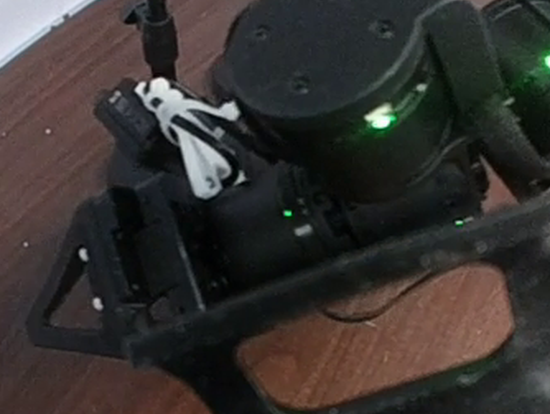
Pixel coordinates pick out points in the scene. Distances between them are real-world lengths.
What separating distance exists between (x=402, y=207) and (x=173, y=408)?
0.21 meters

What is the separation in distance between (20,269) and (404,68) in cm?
34.9

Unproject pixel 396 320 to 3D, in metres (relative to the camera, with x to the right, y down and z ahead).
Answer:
(0.081, 0.076, 0.361)

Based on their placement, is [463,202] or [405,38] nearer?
[405,38]

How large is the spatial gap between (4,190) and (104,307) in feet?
0.97

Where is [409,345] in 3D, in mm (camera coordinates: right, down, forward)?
(88, 90, 349)

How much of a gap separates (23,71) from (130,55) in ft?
0.38

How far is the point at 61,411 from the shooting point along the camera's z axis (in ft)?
1.06

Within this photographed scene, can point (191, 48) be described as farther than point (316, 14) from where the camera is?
Yes

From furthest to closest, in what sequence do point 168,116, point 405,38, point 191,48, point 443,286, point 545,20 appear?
point 191,48 → point 443,286 → point 168,116 → point 545,20 → point 405,38

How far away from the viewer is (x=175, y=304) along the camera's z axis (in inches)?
7.73

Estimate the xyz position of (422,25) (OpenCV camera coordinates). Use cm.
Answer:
(3.7, -4.8, 13.6)

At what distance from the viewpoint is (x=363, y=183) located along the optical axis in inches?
6.51

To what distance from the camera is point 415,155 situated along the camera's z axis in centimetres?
16.1

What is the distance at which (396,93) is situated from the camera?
136mm

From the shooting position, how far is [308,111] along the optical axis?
0.14 meters

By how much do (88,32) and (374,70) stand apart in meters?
0.52

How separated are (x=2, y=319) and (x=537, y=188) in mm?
354

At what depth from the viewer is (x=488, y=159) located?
183mm

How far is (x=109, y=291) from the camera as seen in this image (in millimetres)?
197

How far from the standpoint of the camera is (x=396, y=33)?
5.35 inches

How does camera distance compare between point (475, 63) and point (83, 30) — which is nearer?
point (475, 63)

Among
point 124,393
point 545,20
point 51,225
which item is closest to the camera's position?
point 545,20
